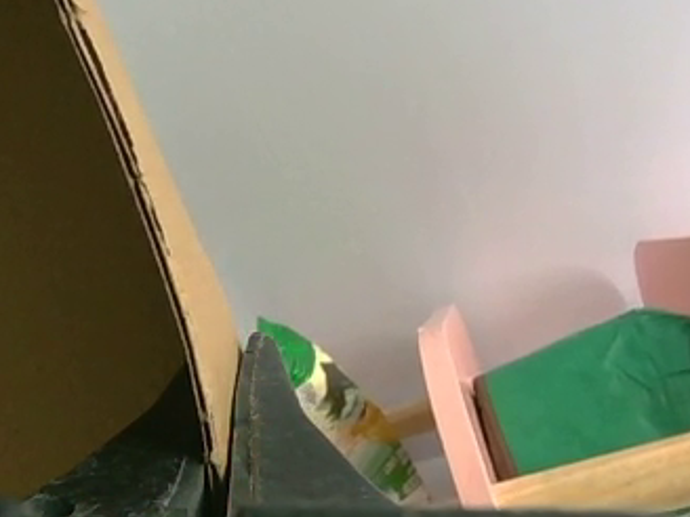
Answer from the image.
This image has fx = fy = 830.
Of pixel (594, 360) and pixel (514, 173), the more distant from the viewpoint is pixel (514, 173).
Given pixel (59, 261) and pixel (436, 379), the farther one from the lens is pixel (436, 379).
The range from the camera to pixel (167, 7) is 60.3 cm.
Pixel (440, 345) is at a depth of 44.3 cm.
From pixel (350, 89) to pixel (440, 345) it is 27.5 cm.
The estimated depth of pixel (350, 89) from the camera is 64.8 cm.
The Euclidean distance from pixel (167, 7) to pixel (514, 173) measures 30.7 cm.
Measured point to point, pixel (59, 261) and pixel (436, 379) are 29.6 cm apart.
